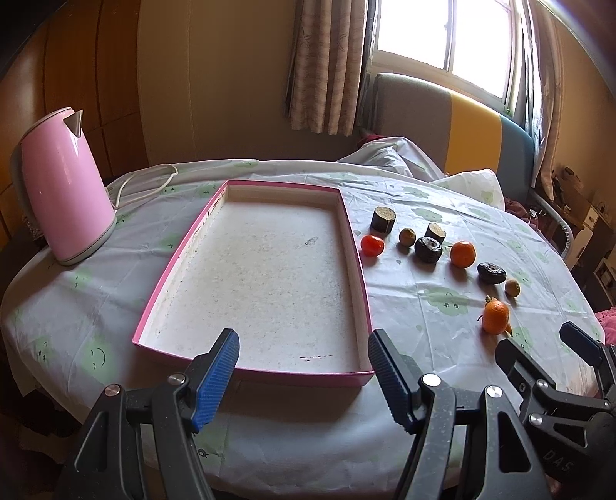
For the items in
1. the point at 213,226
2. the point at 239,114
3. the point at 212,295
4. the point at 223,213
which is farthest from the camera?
the point at 239,114

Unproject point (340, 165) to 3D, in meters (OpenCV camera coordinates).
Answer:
(0.085, -0.230, 0.489)

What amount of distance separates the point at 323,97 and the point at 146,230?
0.97 m

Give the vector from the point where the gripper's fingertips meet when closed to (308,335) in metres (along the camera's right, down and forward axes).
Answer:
(0.005, 0.024, 0.071)

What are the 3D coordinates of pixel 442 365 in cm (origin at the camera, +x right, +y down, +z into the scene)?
(13.4, 9.2, 18.3)

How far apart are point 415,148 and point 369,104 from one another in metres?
0.44

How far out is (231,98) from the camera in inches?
41.22

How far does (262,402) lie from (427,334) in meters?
0.17

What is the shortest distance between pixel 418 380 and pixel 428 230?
0.31 m

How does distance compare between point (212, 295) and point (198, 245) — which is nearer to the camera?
point (212, 295)

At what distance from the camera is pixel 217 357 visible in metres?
0.09

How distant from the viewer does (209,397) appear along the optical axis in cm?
7.2

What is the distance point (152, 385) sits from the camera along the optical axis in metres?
0.15

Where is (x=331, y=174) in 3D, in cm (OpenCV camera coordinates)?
(6.2, -20.2, 47.4)

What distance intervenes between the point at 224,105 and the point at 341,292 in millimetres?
1367

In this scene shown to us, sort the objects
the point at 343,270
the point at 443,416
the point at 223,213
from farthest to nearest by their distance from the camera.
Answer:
the point at 223,213
the point at 343,270
the point at 443,416

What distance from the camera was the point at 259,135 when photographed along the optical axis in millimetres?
1194

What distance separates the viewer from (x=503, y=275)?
0.815 ft

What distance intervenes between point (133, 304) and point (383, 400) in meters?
0.26

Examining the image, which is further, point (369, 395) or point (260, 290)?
point (260, 290)

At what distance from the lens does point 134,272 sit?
240 mm

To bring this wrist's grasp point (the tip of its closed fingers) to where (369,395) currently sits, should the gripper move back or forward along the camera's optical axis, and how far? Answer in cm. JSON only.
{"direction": "forward", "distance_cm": 3.4}

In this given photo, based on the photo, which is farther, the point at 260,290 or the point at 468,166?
the point at 468,166

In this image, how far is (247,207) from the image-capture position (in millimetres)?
348

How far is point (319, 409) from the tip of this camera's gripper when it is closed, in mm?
76

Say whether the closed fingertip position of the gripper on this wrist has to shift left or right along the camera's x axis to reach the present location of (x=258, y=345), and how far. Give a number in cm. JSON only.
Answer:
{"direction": "left", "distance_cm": 3.7}

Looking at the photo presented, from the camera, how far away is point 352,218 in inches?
14.17
